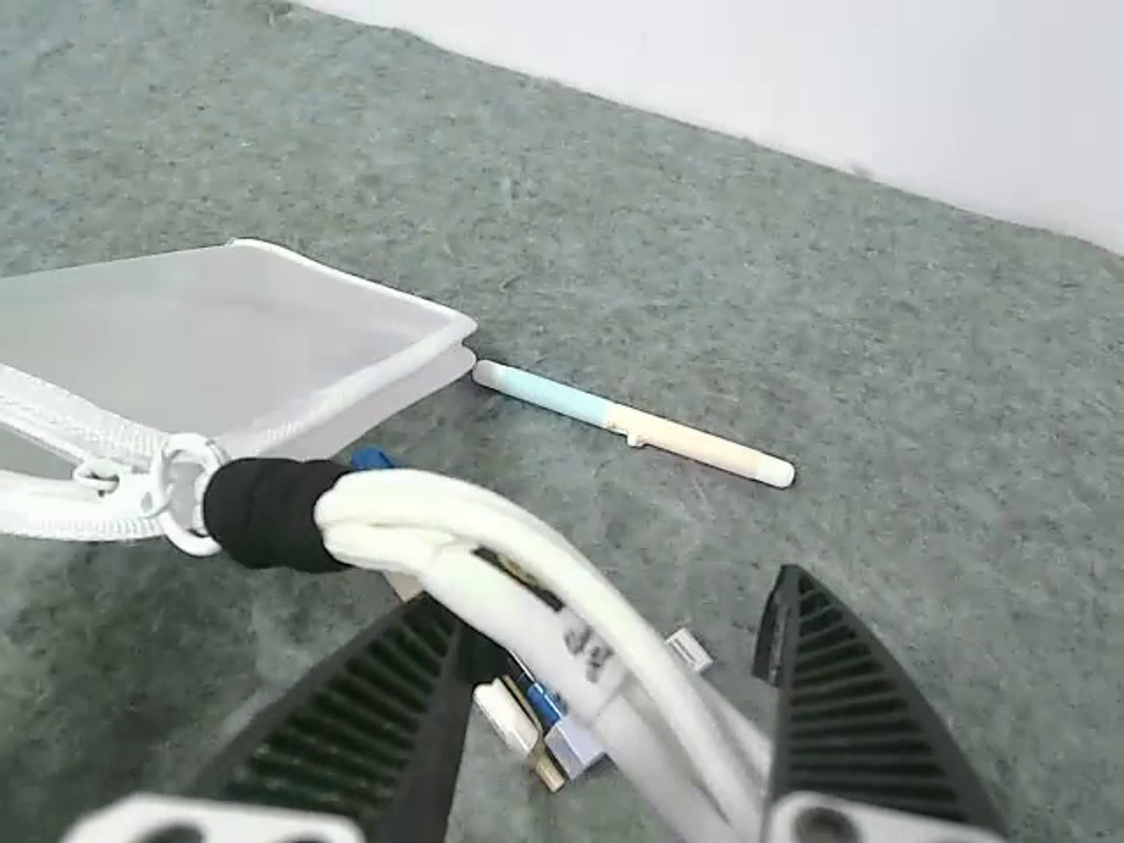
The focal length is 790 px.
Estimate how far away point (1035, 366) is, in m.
0.405
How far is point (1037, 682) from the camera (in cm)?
30.3
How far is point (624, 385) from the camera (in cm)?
37.8
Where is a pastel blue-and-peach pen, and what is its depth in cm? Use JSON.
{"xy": [638, 425], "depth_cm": 34.7}
